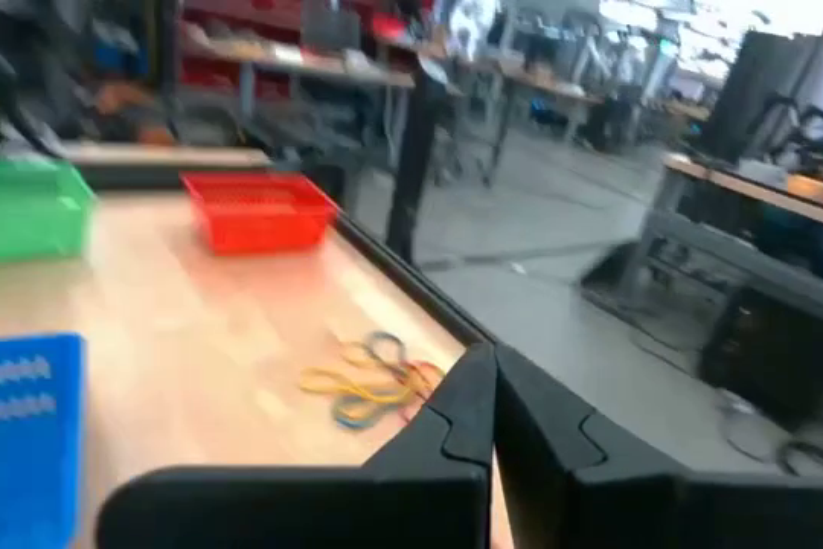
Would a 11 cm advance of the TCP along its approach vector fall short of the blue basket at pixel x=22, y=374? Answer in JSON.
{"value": true}
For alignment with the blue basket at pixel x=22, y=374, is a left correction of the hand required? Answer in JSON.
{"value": true}
